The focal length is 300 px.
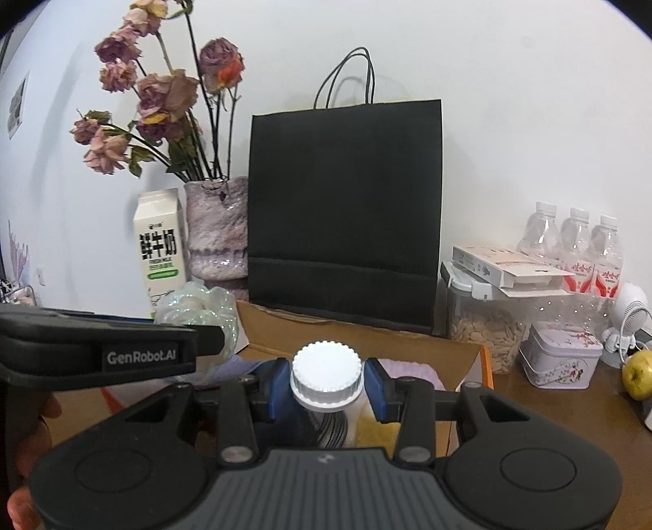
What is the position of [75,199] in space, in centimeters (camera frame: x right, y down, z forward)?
(-80.5, -30.0, 67.8)

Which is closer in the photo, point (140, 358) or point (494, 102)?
point (140, 358)

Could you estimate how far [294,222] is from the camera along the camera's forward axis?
0.374 m

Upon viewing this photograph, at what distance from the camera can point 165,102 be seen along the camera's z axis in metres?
0.271

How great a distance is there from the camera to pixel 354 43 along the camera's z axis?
35.4 centimetres

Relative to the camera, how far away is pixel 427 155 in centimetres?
28.2

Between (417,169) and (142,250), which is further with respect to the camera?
(142,250)

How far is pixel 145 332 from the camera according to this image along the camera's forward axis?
93 millimetres

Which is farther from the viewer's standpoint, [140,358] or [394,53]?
[394,53]

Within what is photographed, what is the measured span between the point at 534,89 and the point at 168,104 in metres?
0.505

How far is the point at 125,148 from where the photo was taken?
0.326 m

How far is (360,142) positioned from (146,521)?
35.6 cm

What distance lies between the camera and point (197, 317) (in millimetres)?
176

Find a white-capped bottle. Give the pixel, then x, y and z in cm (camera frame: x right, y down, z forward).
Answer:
(326,379), at (-0.1, 3.9, 13.5)

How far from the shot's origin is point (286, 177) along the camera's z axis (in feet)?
1.180

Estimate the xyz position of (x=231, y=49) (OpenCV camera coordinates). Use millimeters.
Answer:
(-110, -280, 250)

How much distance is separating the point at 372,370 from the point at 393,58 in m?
0.457

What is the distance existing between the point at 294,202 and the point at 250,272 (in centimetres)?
11.8
